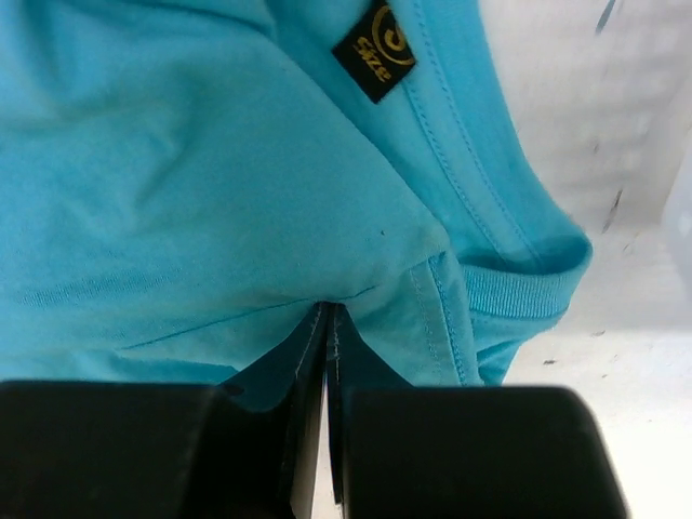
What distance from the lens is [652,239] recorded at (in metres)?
0.138

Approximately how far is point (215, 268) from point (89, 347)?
0.059m

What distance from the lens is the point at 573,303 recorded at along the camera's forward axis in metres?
0.153

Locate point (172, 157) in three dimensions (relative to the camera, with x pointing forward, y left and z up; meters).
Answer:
(0.113, 0.047, 0.029)

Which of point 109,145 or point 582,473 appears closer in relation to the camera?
point 582,473

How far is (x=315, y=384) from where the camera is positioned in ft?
0.265

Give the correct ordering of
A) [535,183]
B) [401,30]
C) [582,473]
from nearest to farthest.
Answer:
[582,473] < [401,30] < [535,183]

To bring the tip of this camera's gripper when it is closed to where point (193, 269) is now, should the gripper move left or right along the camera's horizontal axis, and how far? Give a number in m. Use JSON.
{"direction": "left", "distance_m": 0.041}

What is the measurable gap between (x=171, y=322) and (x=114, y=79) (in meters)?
0.077

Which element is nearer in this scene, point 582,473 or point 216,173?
point 582,473

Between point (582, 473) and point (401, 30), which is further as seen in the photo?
point (401, 30)

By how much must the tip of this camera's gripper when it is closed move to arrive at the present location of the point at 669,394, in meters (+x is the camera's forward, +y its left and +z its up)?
(0.036, -0.150, -0.040)

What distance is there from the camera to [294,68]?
0.103 meters

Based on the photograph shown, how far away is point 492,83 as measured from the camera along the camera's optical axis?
10.5 centimetres

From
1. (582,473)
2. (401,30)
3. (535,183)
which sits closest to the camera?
(582,473)

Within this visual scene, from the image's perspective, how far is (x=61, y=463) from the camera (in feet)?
0.101

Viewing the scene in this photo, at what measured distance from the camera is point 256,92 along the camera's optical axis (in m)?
0.106

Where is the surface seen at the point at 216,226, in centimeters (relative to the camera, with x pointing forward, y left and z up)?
(12.5, 3.8, 1.2)

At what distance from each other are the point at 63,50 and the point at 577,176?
140 mm

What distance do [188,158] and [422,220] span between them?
6.8 centimetres

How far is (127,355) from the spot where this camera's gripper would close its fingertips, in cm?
7.4

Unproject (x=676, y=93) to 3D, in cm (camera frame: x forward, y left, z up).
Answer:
(11.1, -8.8, 4.6)

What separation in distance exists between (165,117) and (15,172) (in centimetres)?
4.7

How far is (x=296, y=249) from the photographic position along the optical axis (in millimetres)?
130

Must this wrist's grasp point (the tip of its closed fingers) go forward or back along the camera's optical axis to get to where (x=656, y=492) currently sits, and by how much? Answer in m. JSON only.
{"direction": "forward", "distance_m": 0.088}

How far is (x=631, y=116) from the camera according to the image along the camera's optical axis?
0.114m

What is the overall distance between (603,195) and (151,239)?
0.138 m
